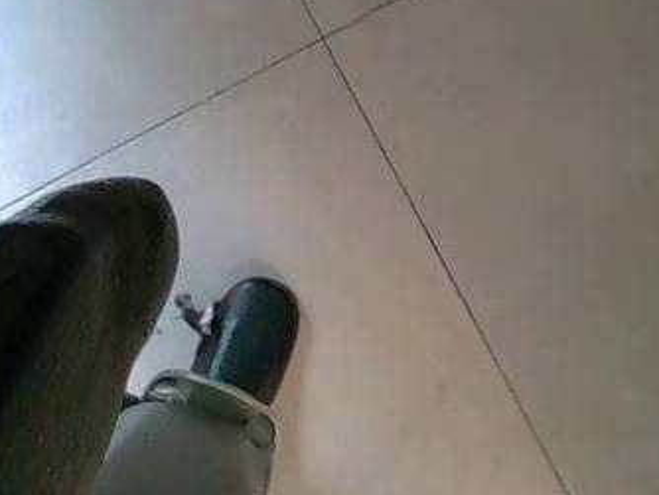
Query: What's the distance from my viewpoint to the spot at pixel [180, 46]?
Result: I'd say 63.6cm.
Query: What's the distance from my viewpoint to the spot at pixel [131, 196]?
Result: I'd say 9.1cm.
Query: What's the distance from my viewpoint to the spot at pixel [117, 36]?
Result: I'd say 63.6cm.
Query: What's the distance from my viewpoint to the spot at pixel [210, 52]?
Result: I'd say 63.6cm.
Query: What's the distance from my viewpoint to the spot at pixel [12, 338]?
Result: I'd say 6.5cm.
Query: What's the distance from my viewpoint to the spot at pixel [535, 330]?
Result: I'd say 65.0cm.
